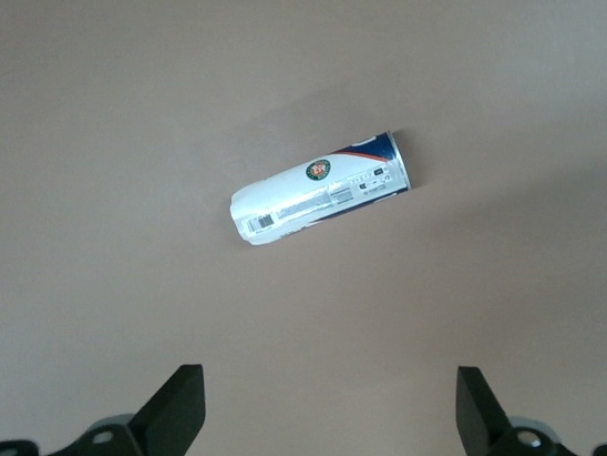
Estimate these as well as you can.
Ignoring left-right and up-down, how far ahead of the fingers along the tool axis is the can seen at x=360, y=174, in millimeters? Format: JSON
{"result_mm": 326}
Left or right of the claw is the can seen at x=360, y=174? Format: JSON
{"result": "right"}
